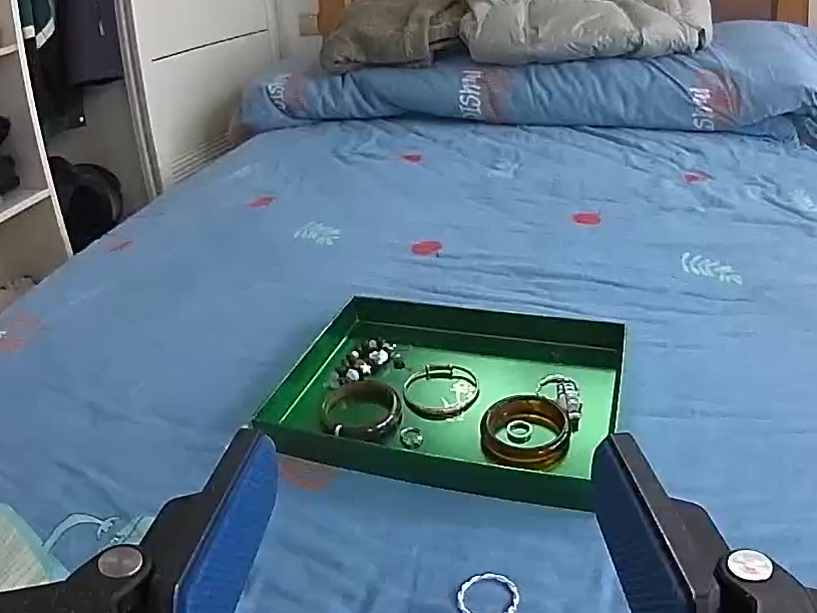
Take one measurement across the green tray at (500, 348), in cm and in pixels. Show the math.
Real span ~ 30.5 cm
Edges: (291, 370), (615, 419)
Apparent span = sqrt((615 - 291)**2 + (419 - 370)**2) = 328 px
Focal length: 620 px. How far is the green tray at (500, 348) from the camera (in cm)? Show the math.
Depth = focal length * real span / apparent span = 620 * 30.5 / 328 = 57.7 cm
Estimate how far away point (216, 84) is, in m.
1.805
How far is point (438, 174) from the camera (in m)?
1.142
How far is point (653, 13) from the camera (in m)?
1.311
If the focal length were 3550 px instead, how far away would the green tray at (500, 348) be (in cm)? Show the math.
Depth = focal length * real span / apparent span = 3550 * 30.5 / 328 = 330.1 cm
